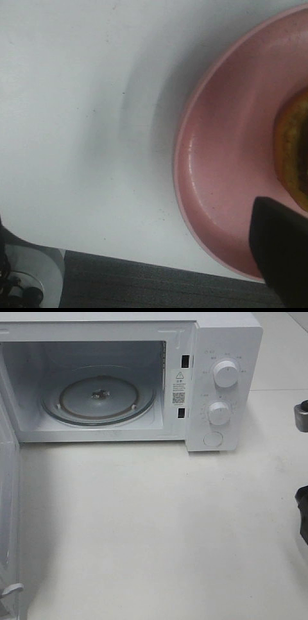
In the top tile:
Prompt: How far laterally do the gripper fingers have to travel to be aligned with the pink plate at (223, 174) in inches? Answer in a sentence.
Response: Centering the tool tip on the pink plate at (223, 174) calls for a sideways translation of 3 inches right.

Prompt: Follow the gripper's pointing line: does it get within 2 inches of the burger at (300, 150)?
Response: no

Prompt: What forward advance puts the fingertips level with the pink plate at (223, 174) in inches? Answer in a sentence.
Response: Along the gripper's pointing direction, the pink plate at (223, 174) lies ahead of the fingertips by 5 inches.

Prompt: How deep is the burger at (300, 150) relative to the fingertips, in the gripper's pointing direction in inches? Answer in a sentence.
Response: The remaining forward travel before the fingers are even with the burger at (300, 150) is 4 inches.

